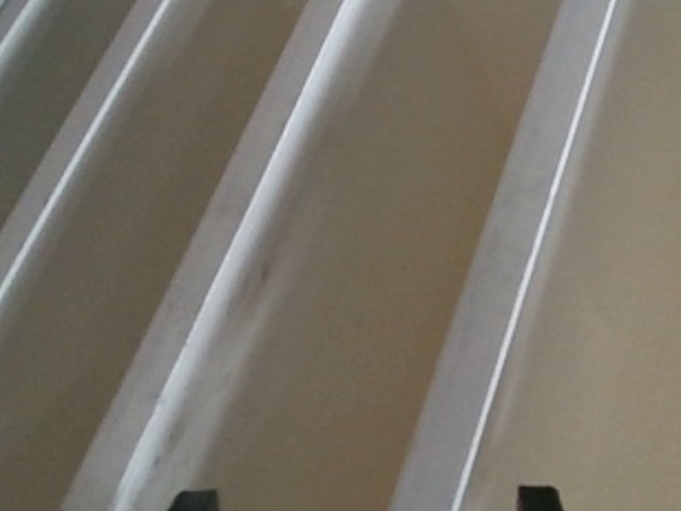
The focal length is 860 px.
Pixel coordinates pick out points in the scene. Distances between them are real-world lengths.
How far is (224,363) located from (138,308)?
0.062 metres

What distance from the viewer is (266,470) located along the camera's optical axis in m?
0.193

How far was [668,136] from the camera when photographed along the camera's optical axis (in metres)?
0.193

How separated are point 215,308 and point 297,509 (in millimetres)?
50

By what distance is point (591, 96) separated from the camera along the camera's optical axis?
178 millimetres

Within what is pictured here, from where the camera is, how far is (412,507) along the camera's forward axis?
0.151 m

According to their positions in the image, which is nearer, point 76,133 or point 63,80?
point 76,133

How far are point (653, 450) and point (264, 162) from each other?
0.107 m

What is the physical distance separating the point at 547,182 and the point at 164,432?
0.302 feet

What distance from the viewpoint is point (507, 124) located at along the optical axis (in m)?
0.246

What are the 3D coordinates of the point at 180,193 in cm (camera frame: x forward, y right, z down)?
(25.1, -4.5, -1.8)

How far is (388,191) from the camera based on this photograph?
217mm

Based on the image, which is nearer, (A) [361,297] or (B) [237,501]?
(B) [237,501]

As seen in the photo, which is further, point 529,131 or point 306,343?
point 306,343

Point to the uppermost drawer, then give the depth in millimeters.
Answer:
[474, 507], 154 millimeters

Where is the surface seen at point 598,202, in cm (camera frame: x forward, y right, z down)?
(18.2, 5.6, -1.2)

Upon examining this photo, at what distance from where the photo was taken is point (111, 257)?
241 millimetres

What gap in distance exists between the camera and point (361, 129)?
0.212 m
